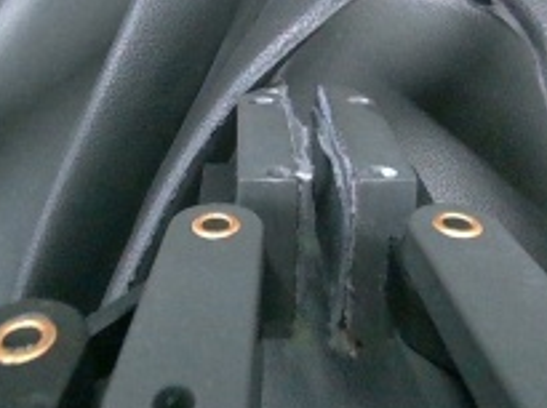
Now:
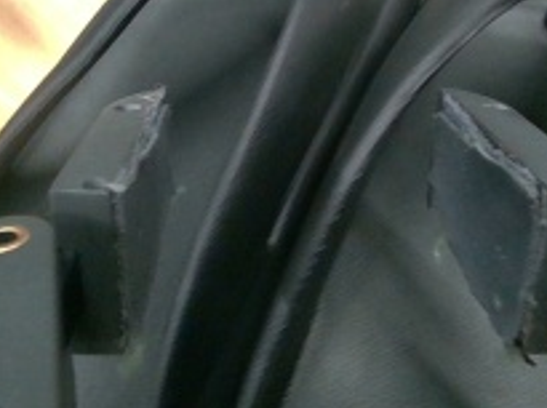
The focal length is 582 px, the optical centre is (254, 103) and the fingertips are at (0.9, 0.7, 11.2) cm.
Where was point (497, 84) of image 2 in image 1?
[405, 58]
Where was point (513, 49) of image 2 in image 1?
[426, 15]
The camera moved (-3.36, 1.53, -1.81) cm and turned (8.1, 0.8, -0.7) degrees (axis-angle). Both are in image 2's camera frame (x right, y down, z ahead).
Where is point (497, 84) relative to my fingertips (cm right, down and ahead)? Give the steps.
Same point in image 1: (405, 58)
Lens distortion: small
Corrected for the turn = (405, 58) rotated by (-8.1, -0.8, 0.7) degrees = (396, 142)
Disparity in x = 396 − 497 = -101 px
Pixels from centre = 396 − 254 = 142 px
Depth = (focal length × move right − pixels from centre × move ahead) ÷ disparity = (582 × (-3.36) − 142 × (-1.81)) ÷ (-101) = (-1955.52 − (-257.02)) ÷ (-101) = -1698.5 ÷ (-101) = 16.8 cm
Right of the camera = (x − centre x) × depth ÷ focal length = (497 − 254) × 16.8 ÷ 582 = 7.0 cm
Down from the camera = (y − centre y) × depth ÷ focal length = (84 − 103) × 16.8 ÷ 582 = -0.5 cm
Offset = (right, down, depth) − fingertips = (7.0, -0.5, 16.8) − (0.9, 0.7, 11.2) = (6.1, -1.2, 5.6) cm
Is that point where the fingertips would close? no
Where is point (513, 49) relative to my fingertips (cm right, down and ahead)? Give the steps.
Same point in image 1: (426, 15)
Lens distortion: small
Corrected for the turn = (426, 15) rotated by (-8.1, -0.8, 0.7) degrees = (416, 100)
Disparity in x = 416 − 513 = -97 px
Pixels from centre = 416 − 254 = 162 px
Depth = (focal length × move right − pixels from centre × move ahead) ÷ disparity = (582 × (-3.36) − 162 × (-1.81)) ÷ (-97) = (-1955.52 − (-293.22)) ÷ (-97) = -1662.3 ÷ (-97) = 17.1 cm
Right of the camera = (x − centre x) × depth ÷ focal length = (513 − 254) × 17.1 ÷ 582 = 7.6 cm
Down from the camera = (y − centre y) × depth ÷ focal length = (49 − 103) × 17.1 ÷ 582 = -1.6 cm
Offset = (right, down, depth) − fingertips = (7.6, -1.6, 17.1) − (0.9, 0.7, 11.2) = (6.7, -2.3, 5.9) cm
Is that point where the fingertips would close? no
